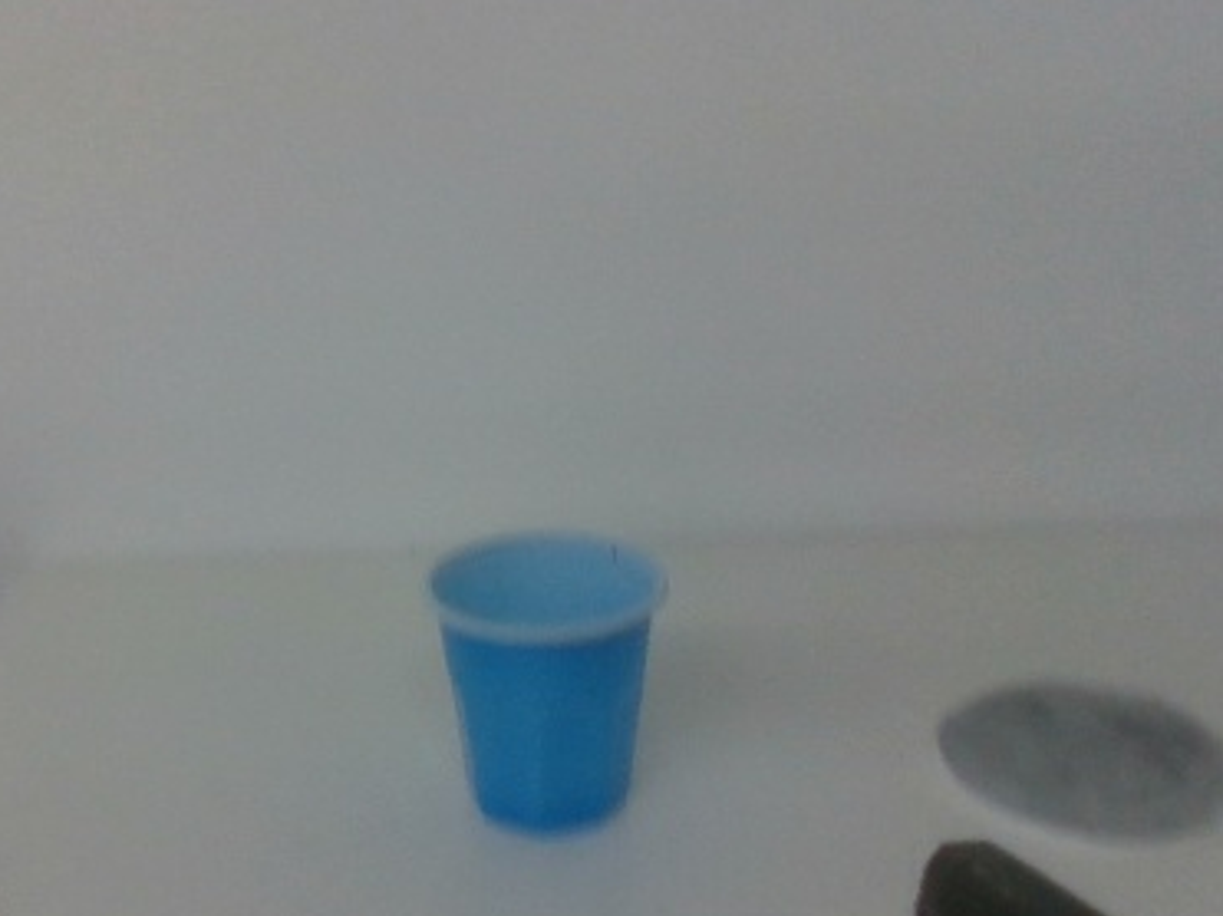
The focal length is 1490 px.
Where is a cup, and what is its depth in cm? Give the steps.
Position in the image: (548, 598)
Edges: (547, 535), (547, 831)
Apparent span = 831 - 535 = 296 px
Physical span ≈ 9.2 cm
Distance = focal length × physical span / apparent span = 1490 × 9.2 / 296 = 46.3 cm
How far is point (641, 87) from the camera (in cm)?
56.5
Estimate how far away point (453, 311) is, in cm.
60.6
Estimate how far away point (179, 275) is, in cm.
60.4
